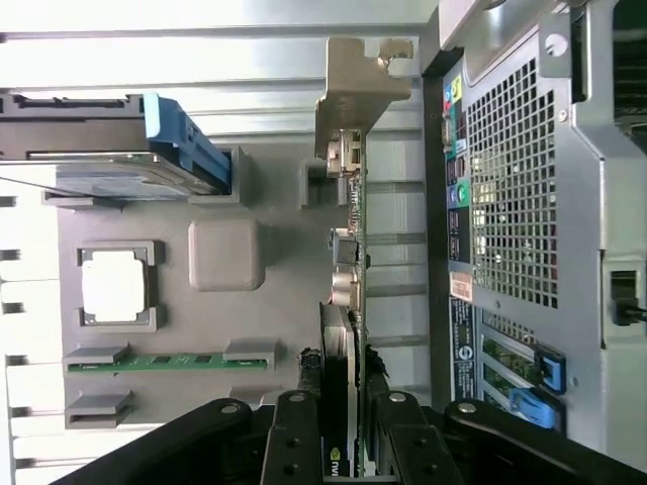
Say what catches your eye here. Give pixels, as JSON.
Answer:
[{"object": "gpu", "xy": [349, 263]}]

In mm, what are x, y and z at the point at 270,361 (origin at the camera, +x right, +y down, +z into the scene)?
(-36, 80, 278)

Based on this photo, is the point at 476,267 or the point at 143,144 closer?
the point at 143,144

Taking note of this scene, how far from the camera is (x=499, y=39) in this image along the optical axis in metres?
0.21

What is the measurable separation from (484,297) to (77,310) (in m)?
0.28

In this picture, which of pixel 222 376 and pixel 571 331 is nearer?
pixel 571 331

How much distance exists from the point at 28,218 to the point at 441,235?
12.27 inches

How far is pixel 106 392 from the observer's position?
29.6 centimetres

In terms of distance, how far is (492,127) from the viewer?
0.22 meters

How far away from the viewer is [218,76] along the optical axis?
0.986 ft

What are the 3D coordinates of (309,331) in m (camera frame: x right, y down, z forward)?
(-0.010, 0.065, 0.304)

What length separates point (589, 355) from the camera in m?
0.15

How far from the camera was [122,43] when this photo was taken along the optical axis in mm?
298

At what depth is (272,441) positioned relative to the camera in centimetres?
8.3

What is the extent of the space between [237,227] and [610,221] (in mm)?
139

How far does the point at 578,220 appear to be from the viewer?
0.502 feet

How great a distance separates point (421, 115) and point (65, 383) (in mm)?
338

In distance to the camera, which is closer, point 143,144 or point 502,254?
point 143,144
